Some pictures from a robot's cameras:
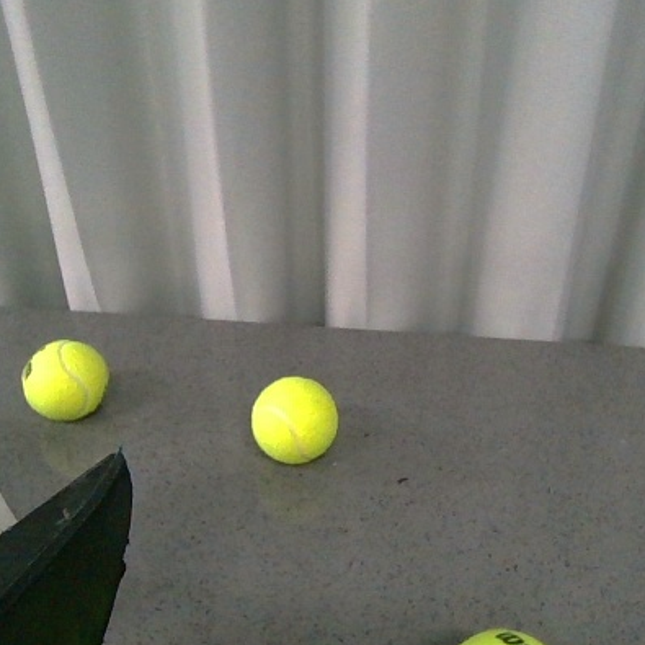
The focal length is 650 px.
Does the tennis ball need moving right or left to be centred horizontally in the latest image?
Right.
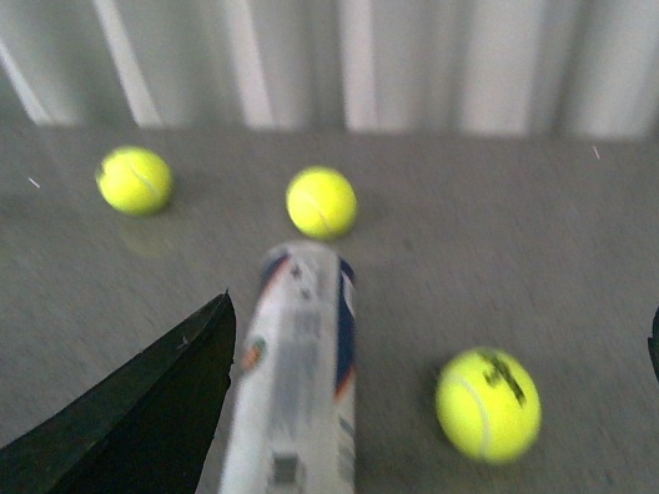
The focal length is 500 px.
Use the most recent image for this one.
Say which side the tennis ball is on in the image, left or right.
Right.
